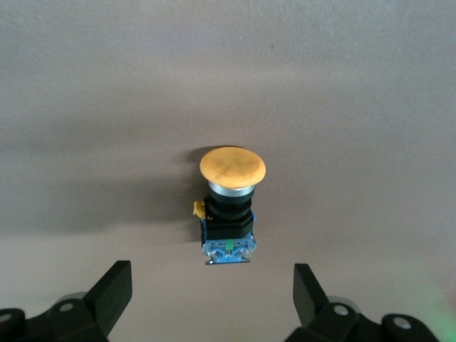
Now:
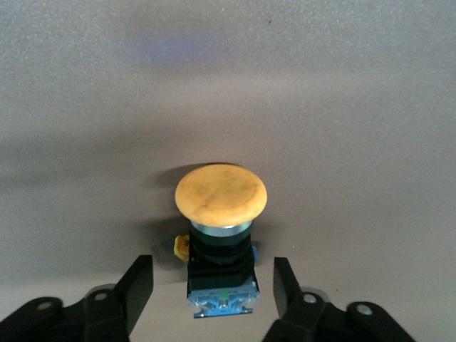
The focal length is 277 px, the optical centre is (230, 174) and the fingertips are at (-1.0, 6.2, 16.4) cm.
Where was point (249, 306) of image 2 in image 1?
[247, 256]
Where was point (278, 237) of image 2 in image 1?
[270, 206]
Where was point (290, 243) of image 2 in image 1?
[279, 212]
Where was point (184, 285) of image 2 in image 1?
[195, 243]
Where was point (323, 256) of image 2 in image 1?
[304, 224]
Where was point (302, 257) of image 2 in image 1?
[288, 224]
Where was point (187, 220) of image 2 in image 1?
[207, 185]
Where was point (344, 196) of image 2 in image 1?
[329, 175]
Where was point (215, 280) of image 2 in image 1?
[225, 232]
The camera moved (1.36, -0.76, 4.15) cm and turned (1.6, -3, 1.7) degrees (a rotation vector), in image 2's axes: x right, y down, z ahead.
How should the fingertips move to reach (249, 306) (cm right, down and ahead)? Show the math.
Same point in image 1: (247, 256)
Lens distortion: small
With the camera's turn undone = (247, 256) rotated by (-1.6, 3, -1.7) degrees = (264, 264)
Shift in y = 264 - 306 = -42 px
Pixels from centre = 264 - 174 = 90 px
Depth = (focal length * move down - pixels from centre * move ahead) / shift = (277 * (-0.76) - 90 * 4.15) / (-42) = (-210.52 - 373.5) / (-42) = -584.02 / (-42) = 13.9 cm
Right of the camera = (x - centre x) * depth / focal length = (249 - 230) * 13.9 / 277 = 1.0 cm
Down from the camera = (y - centre y) * depth / focal length = (306 - 174) * 13.9 / 277 = 6.6 cm
Offset = (right, down, depth) - fingertips = (1.0, 6.6, 13.9) - (-1.0, 6.2, 16.4) = (2.0, 0.4, -2.5) cm
Between the fingers? maybe
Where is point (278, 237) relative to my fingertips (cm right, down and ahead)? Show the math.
Same point in image 1: (270, 206)
Lens distortion: small
With the camera's turn undone = (270, 206) rotated by (-1.6, 3, -1.7) degrees = (286, 213)
Shift in y = 213 - 237 = -24 px
Pixels from centre = 213 - 174 = 39 px
Depth = (focal length * move down - pixels from centre * move ahead) / shift = (277 * (-0.76) - 39 * 4.15) / (-24) = (-210.52 - 161.85) / (-24) = -372.37 / (-24) = 15.5 cm
Right of the camera = (x - centre x) * depth / focal length = (278 - 230) * 15.5 / 277 = 2.7 cm
Down from the camera = (y - centre y) * depth / focal length = (237 - 174) * 15.5 / 277 = 3.5 cm
Offset = (right, down, depth) - fingertips = (2.7, 3.5, 15.5) - (-1.0, 6.2, 16.4) = (3.7, -2.7, -0.9) cm
Between the fingers? no
